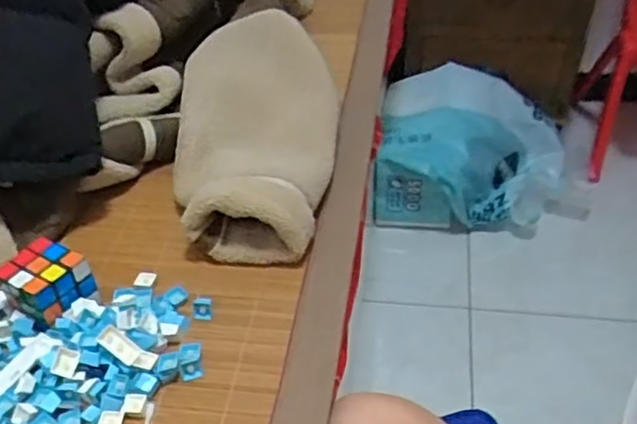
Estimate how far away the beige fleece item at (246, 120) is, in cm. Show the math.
Edges: (273, 8), (244, 264)
True size ≈ 29.7 cm
Apparent size = √((273 − 244)² + (264 − 8)²) = 258 px
Focal length ≈ 660 px
Depth = focal length × true size ÷ apparent size = 660 × 29.7 ÷ 258 = 76.0 cm
